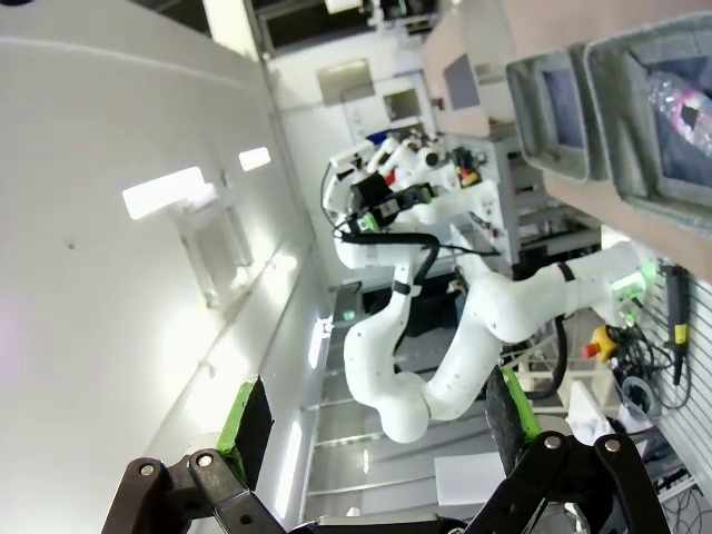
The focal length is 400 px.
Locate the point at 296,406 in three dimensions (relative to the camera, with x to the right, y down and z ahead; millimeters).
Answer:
(-569, 1271, 3856)

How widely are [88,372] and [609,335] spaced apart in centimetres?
193.7

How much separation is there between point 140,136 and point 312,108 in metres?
4.07

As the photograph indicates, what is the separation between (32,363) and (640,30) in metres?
1.86

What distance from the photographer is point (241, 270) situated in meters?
3.46

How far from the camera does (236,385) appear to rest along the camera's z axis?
9.052ft

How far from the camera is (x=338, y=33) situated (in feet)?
18.38

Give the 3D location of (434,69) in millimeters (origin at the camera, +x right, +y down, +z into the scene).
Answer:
(480, -1246, 2197)

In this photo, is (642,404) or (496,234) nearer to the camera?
(642,404)

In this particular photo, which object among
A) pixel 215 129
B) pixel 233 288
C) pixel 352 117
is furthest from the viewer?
pixel 352 117

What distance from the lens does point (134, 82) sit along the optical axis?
2.26 metres

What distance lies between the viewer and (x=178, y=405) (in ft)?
6.71

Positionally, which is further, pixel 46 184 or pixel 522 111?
pixel 46 184

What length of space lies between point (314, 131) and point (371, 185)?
5.76 m

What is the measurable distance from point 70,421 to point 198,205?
2.00 m

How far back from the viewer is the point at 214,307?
2.79 meters

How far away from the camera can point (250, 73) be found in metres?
5.10

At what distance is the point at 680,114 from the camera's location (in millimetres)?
309

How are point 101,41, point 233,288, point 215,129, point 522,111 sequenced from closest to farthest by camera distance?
point 522,111 → point 101,41 → point 233,288 → point 215,129

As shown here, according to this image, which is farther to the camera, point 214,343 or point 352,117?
point 352,117

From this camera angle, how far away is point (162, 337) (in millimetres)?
2121

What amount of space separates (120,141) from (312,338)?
136.57 inches

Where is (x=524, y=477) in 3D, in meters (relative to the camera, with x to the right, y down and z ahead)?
(0.040, 0.047, 0.083)
